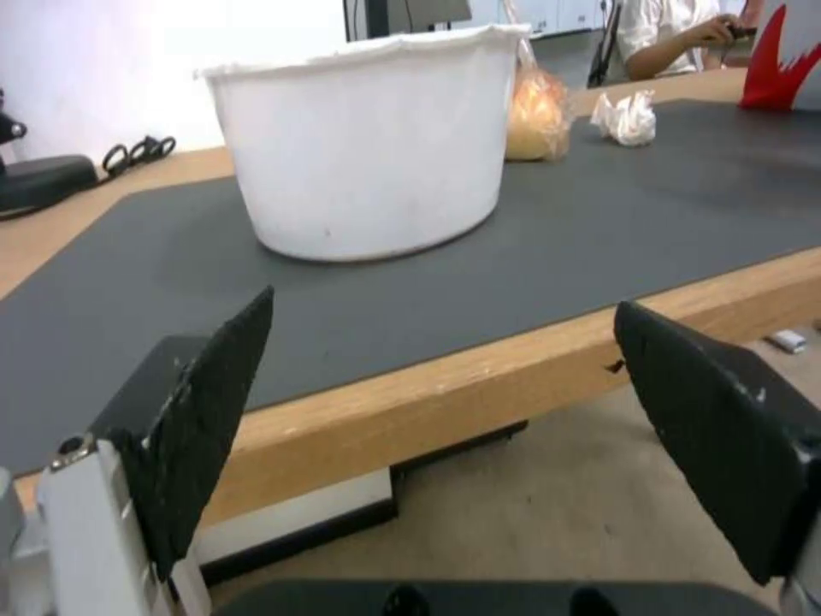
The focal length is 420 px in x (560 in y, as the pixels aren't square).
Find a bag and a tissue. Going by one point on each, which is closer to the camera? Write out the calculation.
Bag: pixel (785, 62), depth: about 47.6 cm
Tissue: pixel (629, 122), depth: about 41.6 cm
Compare the depths: 41.6 < 47.6
Closer to the camera: tissue
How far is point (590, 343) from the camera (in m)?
0.18
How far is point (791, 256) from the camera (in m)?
0.22
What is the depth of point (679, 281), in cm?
20.7
